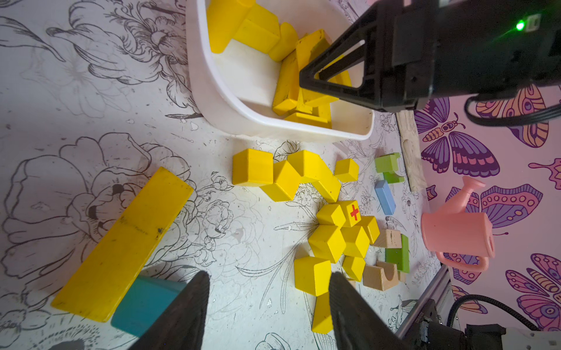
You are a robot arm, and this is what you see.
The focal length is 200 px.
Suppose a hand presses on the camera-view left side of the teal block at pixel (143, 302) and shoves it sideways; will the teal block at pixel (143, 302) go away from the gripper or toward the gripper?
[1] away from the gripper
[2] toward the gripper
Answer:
[2] toward the gripper
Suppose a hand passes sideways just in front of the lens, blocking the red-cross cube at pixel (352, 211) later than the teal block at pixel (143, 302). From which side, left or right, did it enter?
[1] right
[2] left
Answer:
[2] left
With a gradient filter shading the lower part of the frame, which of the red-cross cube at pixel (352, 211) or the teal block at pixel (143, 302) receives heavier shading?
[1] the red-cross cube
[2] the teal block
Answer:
[2] the teal block
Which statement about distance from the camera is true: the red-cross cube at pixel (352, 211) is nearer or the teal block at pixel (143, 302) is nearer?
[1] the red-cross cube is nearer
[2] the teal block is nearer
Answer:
[2] the teal block is nearer
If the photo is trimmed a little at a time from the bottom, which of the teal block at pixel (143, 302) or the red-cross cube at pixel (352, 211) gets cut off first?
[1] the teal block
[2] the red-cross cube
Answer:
[1] the teal block
